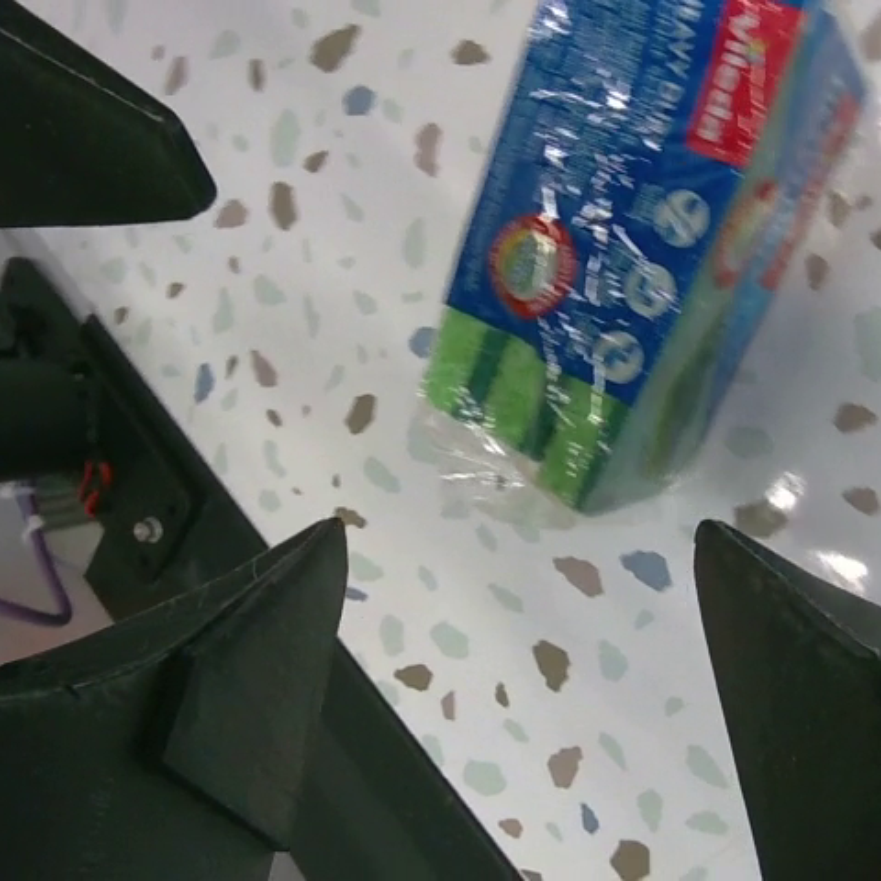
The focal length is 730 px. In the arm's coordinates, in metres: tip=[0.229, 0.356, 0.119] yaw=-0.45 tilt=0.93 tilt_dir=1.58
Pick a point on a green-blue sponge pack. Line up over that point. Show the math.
Green-blue sponge pack: at (670, 142)
Where the gripper would land: (603, 510)
Gap right in the image ≈ 0.023 m
Gap up in the image ≈ 0.083 m
Image right, in the arm's axes = (cos(yaw), sin(yaw)) = (cos(-0.45), sin(-0.45)) = (0.900, -0.435)
Image up, in the arm's axes = (-sin(yaw), cos(yaw)) = (0.435, 0.900)
Move = gap right × image right + gap up × image up = 0.023 × (0.900, -0.435) + 0.083 × (0.435, 0.900) = (0.057, 0.065) m
Goal = tip + move = (0.229, 0.356) + (0.057, 0.065) = (0.286, 0.421) m
Length of the move = √(0.057² + 0.065²) = 0.086 m
Lined up already (within 0.02 m)? 0.086 ≥ 0.02, so no
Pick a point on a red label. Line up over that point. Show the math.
Red label: at (757, 28)
Where the gripper would land: (603, 510)
Gap right in the image ≈ 0.042 m
Gap up in the image ≈ 0.100 m
Image right, in the arm's axes = (cos(yaw), sin(yaw)) = (cos(-0.45), sin(-0.45)) = (0.900, -0.435)
Image up, in the arm's axes = (-sin(yaw), cos(yaw)) = (0.435, 0.900)
Move = gap right × image right + gap up × image up = 0.042 × (0.900, -0.435) + 0.100 × (0.435, 0.900) = (0.081, 0.072) m
Goal = tip + move = (0.229, 0.356) + (0.081, 0.072) = (0.310, 0.428) m
Length of the move = √(0.081² + 0.072²) = 0.108 m
Lined up already (within 0.02 m)? 0.108 ≥ 0.02, so no
